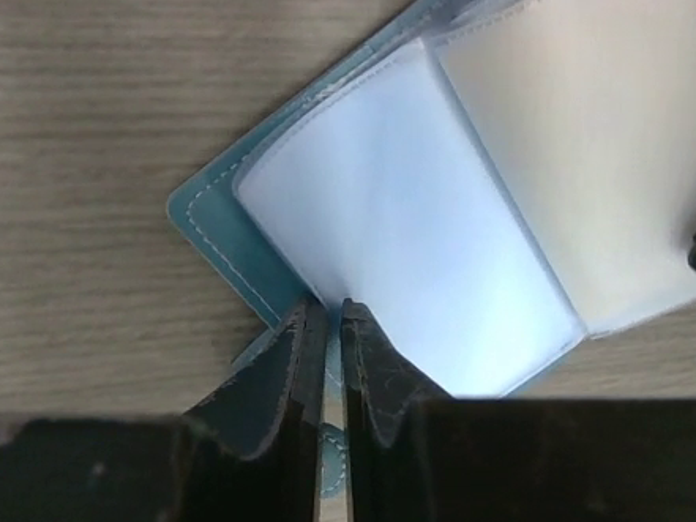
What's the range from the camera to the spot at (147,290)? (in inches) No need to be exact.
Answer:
The spot at (147,290) sits about 6 inches away.
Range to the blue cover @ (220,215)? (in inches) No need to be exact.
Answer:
Depth: 6 inches.
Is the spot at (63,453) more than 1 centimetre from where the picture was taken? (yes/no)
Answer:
yes
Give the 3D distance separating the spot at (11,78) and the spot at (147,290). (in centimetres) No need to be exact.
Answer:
Around 5 centimetres, point to point.
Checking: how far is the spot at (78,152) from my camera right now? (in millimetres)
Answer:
130 millimetres from the camera.
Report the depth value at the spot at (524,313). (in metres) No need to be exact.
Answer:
Roughly 0.16 metres.
